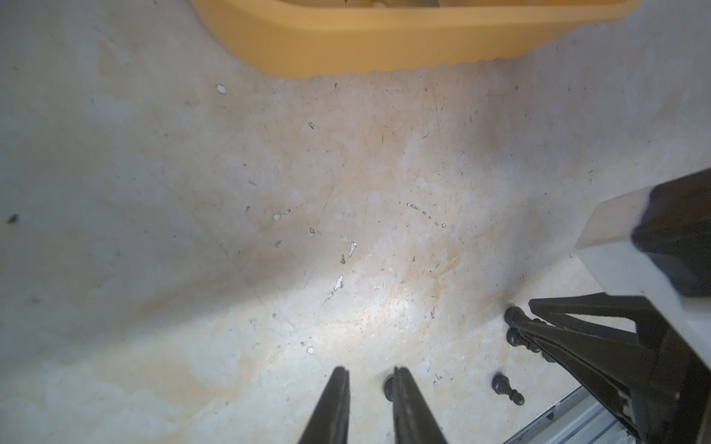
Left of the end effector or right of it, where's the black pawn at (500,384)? Right
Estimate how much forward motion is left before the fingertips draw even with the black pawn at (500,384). 7.0 centimetres
